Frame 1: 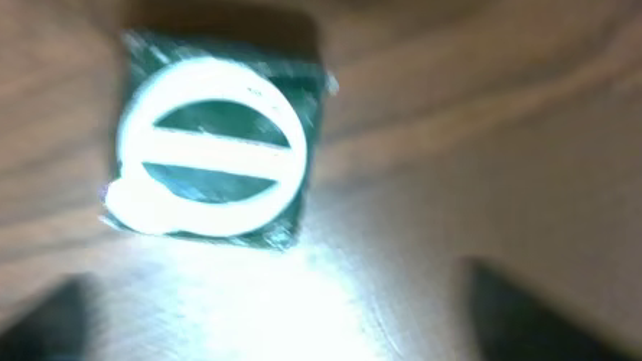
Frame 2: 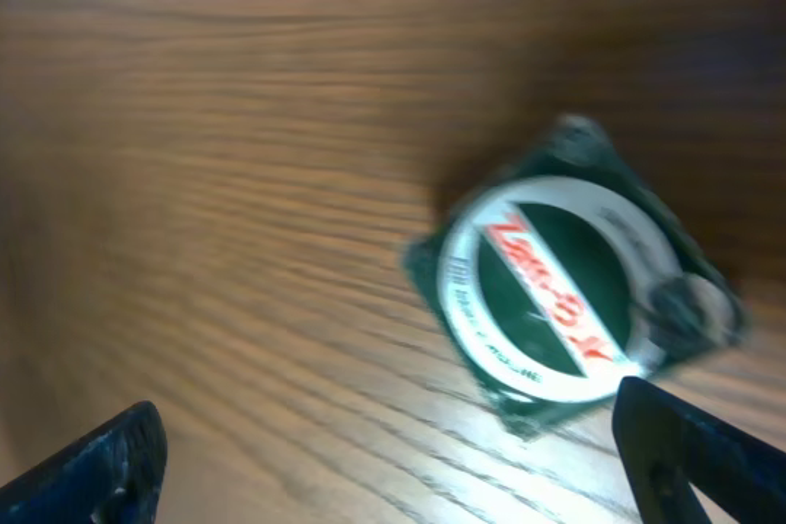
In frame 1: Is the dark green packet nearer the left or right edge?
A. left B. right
A. left
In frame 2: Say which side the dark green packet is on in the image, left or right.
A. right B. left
A. right
